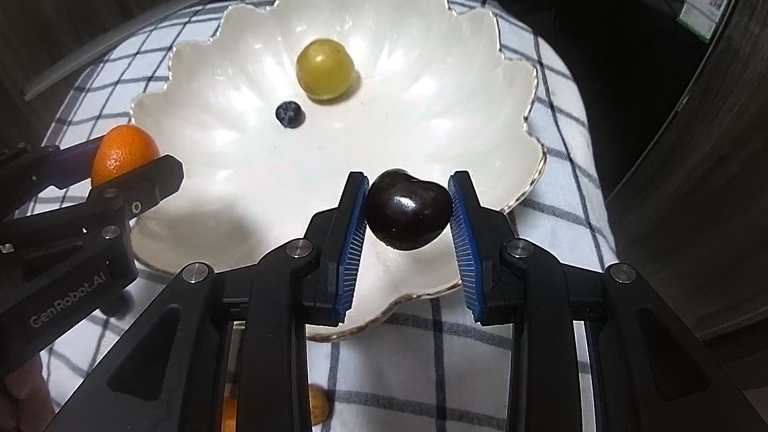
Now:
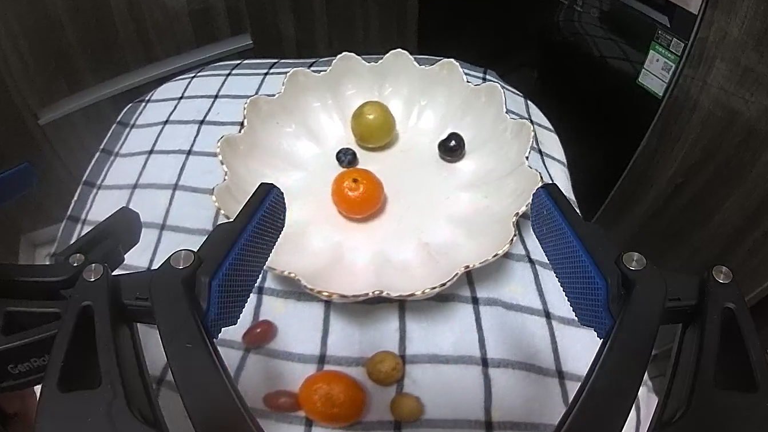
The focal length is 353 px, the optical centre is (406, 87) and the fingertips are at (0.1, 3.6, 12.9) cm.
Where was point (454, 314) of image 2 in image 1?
[407, 343]
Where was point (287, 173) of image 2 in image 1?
[219, 134]
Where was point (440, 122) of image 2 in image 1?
[415, 64]
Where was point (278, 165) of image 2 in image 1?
[208, 124]
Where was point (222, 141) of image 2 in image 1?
[137, 99]
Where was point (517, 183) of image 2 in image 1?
[508, 158]
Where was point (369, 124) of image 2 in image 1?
[316, 69]
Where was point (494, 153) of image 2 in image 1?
[483, 106]
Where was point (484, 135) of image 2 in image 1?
[471, 82]
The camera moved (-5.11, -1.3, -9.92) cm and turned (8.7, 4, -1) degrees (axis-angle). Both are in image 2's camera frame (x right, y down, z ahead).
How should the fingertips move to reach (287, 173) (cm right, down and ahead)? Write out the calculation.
Same point in image 1: (219, 134)
Lens distortion: too large to triangulate
Estimated depth ~ 34.3 cm
Right of the camera ~ -12.4 cm
Down from the camera ~ 8.9 cm
Offset = (right, down, depth) - fingertips = (-12.4, 8.9, 34.3) - (0.1, 3.6, 12.9) = (-12.5, 5.3, 21.4) cm
Between the fingers? no
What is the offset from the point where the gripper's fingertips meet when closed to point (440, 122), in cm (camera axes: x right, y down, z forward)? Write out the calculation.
Same point in image 1: (415, 64)
Lens distortion: small
Corrected for the turn = (415, 64) rotated by (-8.7, -4, 1) degrees = (390, 118)
Disparity in x = 390 - 440 = -50 px
Pixels from centre = 390 - 406 = -16 px
Depth = (focal length * move right - pixels from centre * move ahead) / disparity = (353 * (-5.11) - (-16) * (-9.92)) / (-50) = (-1803.83 - 158.72) / (-50) = -1962.55 / (-50) = 39.3 cm
Right of the camera = (x - centre x) * depth / focal length = (440 - 406) * 39.3 / 353 = 3.8 cm
Down from the camera = (y - centre y) * depth / focal length = (122 - 87) * 39.3 / 353 = 3.9 cm
Offset = (right, down, depth) - fingertips = (3.8, 3.9, 39.3) - (0.1, 3.6, 12.9) = (3.7, 0.3, 26.4) cm
Between the fingers? no
